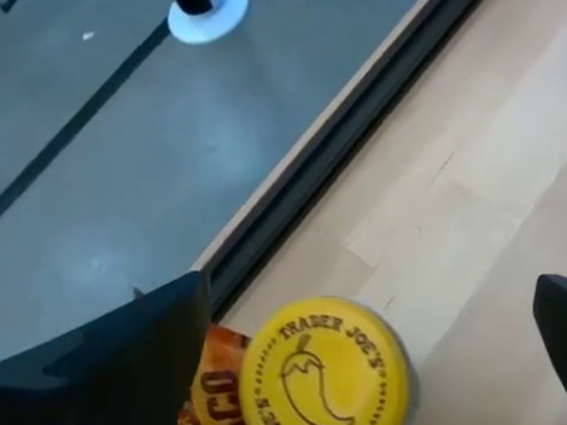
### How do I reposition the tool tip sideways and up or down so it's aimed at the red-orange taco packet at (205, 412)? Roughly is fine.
5 centimeters left and 5 centimeters down to line up with the red-orange taco packet at (205, 412).

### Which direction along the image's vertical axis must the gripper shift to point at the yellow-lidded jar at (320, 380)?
Camera frame says down.

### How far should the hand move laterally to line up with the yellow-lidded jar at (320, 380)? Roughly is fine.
Best guess: 1 centimeter left.

